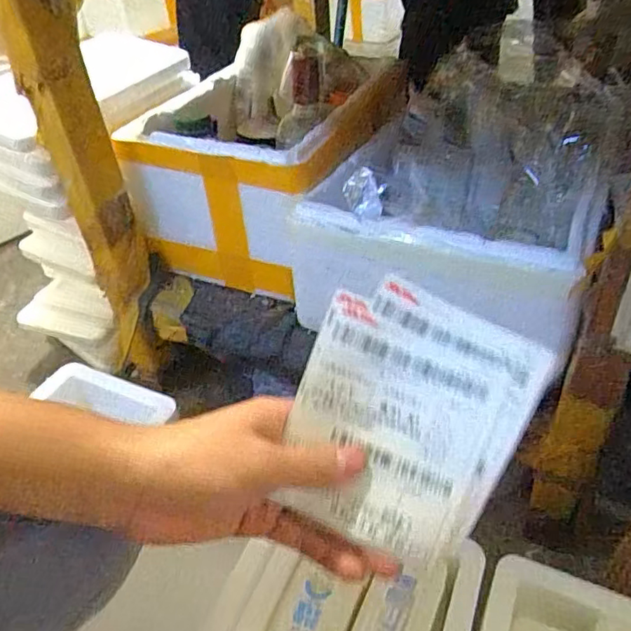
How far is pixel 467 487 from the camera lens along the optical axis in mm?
285

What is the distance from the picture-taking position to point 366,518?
0.291 m

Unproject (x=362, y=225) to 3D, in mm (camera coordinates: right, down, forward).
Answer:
(40, -77, 480)

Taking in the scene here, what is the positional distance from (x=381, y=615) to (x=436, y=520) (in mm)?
147

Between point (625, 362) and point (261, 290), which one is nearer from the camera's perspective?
point (625, 362)

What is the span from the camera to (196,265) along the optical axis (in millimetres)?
658

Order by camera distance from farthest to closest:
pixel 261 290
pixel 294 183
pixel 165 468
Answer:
pixel 261 290, pixel 294 183, pixel 165 468

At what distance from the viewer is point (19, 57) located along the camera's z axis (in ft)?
1.634

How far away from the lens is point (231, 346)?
24.02 inches

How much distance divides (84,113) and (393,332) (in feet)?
1.368

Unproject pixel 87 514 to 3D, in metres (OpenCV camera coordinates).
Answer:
(-0.113, 0.098, 0.277)

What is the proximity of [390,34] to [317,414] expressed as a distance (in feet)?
5.419

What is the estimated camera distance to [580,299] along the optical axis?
1.364 feet

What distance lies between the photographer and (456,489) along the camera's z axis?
0.286 meters

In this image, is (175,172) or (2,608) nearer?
(2,608)

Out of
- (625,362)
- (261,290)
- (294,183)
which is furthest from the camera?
(261,290)

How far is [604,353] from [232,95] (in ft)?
1.819

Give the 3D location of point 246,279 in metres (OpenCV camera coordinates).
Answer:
(-0.079, -0.041, 0.637)

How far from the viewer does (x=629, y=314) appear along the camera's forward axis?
14.84 inches

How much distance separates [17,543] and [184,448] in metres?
0.110

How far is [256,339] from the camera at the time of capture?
1.980 ft

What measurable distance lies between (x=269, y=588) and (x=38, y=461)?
0.211 meters

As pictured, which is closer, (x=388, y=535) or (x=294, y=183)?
(x=388, y=535)
